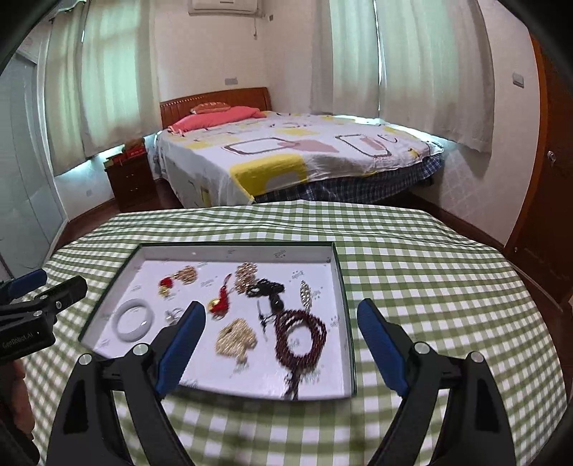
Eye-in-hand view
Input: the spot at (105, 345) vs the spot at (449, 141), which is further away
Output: The spot at (449, 141)
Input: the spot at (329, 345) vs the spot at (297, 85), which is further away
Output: The spot at (297, 85)
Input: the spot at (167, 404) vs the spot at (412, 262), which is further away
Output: The spot at (412, 262)
